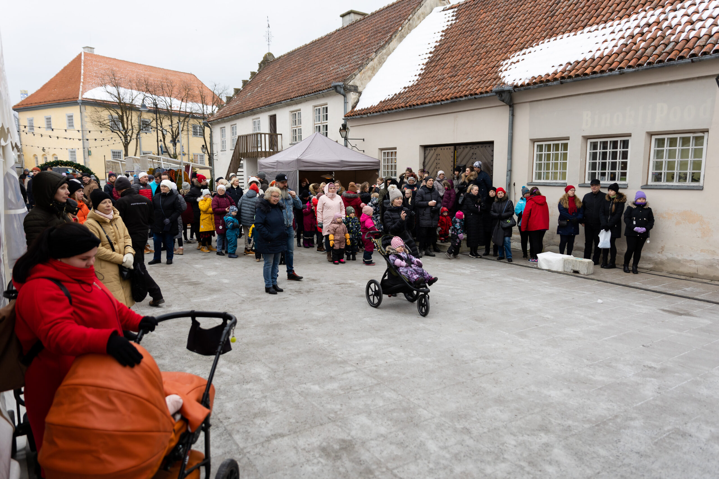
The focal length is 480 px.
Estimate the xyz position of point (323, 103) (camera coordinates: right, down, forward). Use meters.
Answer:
(-1.52, -5.79, 20.33)

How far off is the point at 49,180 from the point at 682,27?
11.5m

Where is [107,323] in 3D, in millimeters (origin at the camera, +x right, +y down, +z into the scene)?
(-1382, 458, 2615)

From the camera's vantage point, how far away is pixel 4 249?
3791 millimetres

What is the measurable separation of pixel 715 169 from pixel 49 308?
35.1 ft

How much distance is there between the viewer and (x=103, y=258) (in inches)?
198

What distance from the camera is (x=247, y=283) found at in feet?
28.8

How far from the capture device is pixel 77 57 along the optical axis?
148 feet

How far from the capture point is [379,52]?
18844 millimetres

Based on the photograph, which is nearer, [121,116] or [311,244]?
[311,244]

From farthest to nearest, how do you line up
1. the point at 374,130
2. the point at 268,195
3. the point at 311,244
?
1. the point at 374,130
2. the point at 311,244
3. the point at 268,195

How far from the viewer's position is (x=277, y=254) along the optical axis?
26.5 ft

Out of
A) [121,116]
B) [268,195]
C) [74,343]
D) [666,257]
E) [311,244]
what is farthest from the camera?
[121,116]

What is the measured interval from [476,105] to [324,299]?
8605mm

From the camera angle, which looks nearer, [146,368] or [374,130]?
[146,368]

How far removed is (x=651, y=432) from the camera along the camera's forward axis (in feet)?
12.2

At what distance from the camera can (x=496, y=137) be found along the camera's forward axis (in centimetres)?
1328

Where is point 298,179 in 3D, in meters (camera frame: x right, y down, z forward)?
(-1.94, -1.92, 15.32)

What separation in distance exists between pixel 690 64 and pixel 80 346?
36.1 ft

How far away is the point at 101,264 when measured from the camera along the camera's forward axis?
16.5ft

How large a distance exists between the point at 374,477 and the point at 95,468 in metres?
1.74

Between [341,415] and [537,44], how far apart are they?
1231 centimetres

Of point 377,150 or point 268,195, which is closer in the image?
point 268,195
